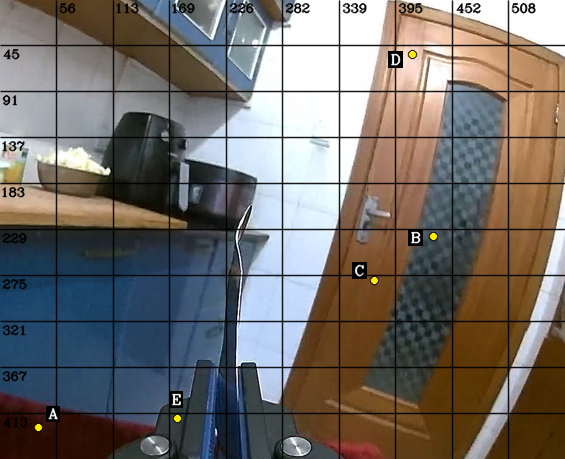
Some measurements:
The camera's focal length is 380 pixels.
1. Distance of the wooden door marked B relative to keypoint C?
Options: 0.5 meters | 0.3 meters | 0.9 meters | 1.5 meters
0.3 meters
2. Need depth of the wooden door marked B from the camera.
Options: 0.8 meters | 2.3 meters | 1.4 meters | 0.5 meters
1.4 meters
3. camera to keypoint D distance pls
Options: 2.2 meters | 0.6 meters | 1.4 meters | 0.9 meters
1.4 meters
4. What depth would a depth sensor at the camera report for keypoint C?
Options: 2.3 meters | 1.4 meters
1.4 meters
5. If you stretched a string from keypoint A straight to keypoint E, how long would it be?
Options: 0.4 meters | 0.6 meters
0.4 meters
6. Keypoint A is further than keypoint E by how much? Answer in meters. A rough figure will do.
0.2 meters
